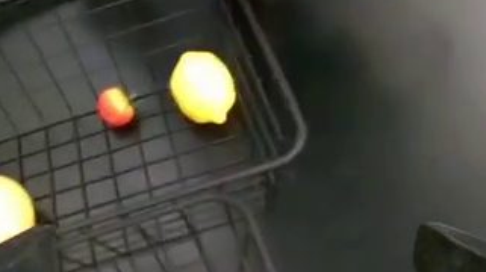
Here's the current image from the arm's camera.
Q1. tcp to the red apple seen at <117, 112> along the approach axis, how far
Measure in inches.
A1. 13.3

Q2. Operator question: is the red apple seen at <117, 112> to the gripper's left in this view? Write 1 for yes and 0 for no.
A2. 1

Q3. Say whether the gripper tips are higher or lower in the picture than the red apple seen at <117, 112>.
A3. lower

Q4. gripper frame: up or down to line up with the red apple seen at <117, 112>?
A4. down

